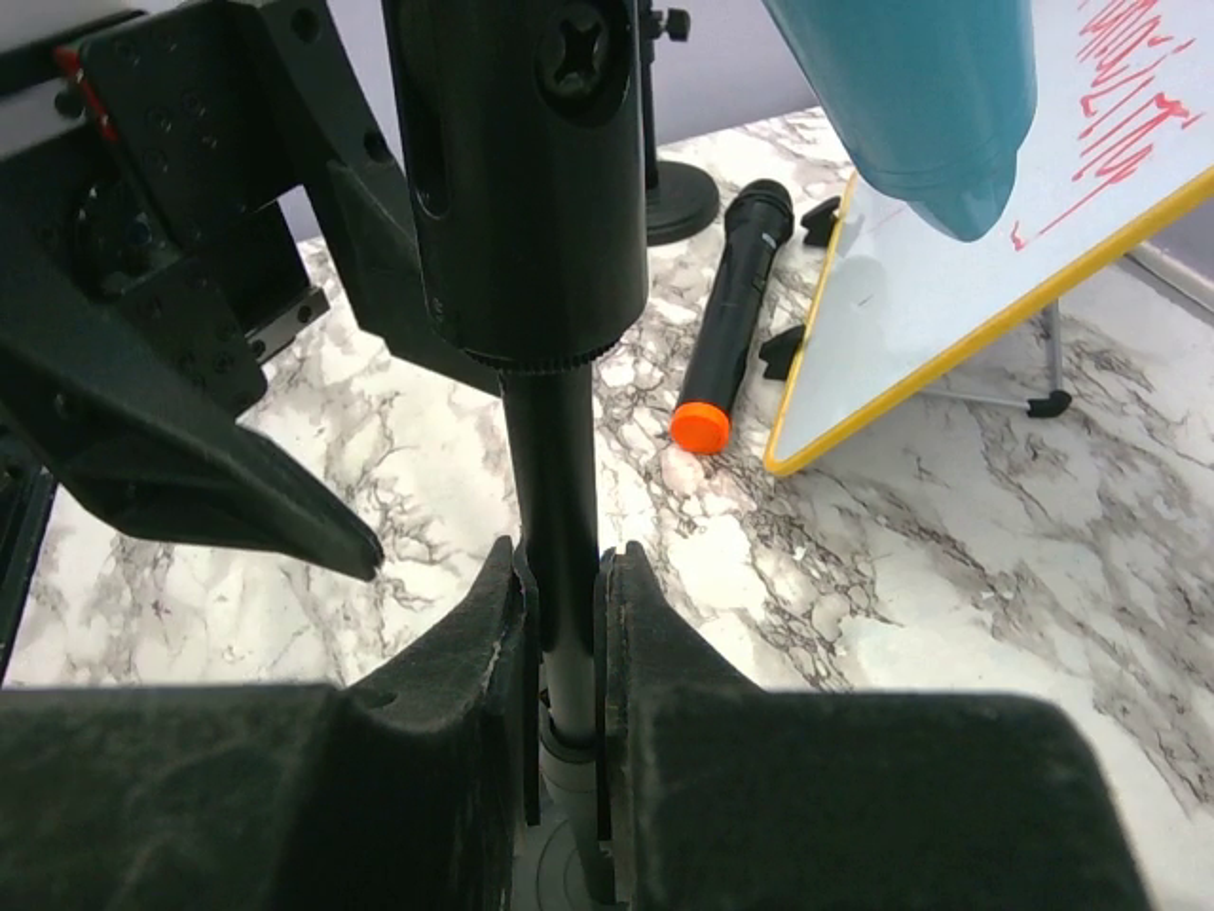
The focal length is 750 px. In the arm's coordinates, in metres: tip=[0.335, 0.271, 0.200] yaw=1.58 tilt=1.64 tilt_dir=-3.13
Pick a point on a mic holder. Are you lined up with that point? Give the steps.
Mic holder: at (564, 477)
Spot straight below the gripper: (641, 853)
Error right in the picture ≈ 0.004 m
Error up in the picture ≈ -0.021 m (measured parallel to the ground, though from here the point appears above the landing spot)
Picture right, in the arm's axes = (cos(yaw), sin(yaw)) = (cos(1.58), sin(1.58)) = (-0.009, 1.000)
Picture up, in the arm's axes = (-sin(yaw), cos(yaw)) = (-1.000, -0.009)
Move = error right × picture right + error up × picture up = 0.004 × (-0.009, 1.000) + (-0.021) × (-1.000, -0.009) = (0.021, 0.004) m
New position = tip + move = (0.335, 0.271) + (0.021, 0.004) = (0.356, 0.275) m
Length of the move = √(0.021² + 0.004²) = 0.021 m
Lined up (within 0.02 m)? 0.021 ≥ 0.02, so no
